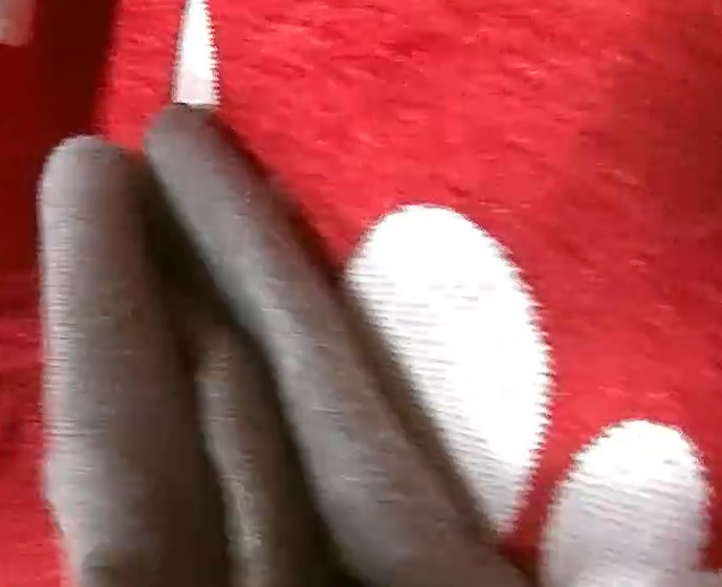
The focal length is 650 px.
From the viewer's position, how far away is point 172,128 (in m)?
0.159

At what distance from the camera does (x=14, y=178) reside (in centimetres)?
23.1

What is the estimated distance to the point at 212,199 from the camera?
0.145 meters

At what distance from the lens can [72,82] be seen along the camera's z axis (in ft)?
0.722

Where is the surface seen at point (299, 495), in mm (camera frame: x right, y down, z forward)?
(-12, 39, 122)

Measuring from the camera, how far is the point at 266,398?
0.130m

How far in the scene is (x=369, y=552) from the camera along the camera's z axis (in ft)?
0.371

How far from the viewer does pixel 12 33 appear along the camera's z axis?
0.636ft

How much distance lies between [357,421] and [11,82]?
0.597 ft

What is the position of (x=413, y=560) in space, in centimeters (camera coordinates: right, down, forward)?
(1.1, 4.6, 10.9)

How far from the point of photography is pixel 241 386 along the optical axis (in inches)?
5.12

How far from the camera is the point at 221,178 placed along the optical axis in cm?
14.8

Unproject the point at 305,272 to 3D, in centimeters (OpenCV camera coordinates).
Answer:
(-1.2, -0.5, 13.9)

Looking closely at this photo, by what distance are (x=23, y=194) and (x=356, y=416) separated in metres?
0.191
